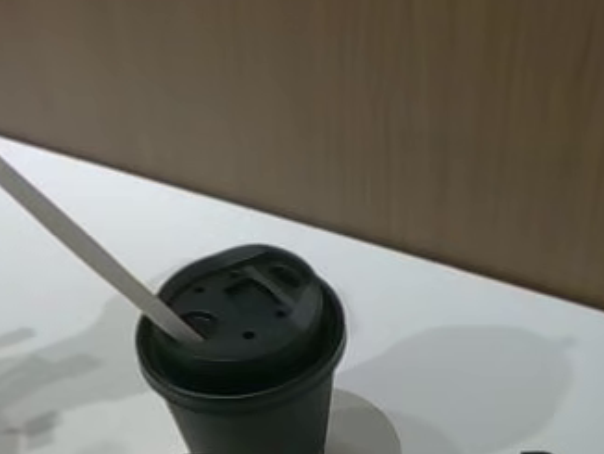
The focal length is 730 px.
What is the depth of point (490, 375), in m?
0.411
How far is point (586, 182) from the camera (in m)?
0.402
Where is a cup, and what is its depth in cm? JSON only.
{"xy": [249, 382], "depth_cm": 28.2}
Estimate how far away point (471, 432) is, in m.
0.381
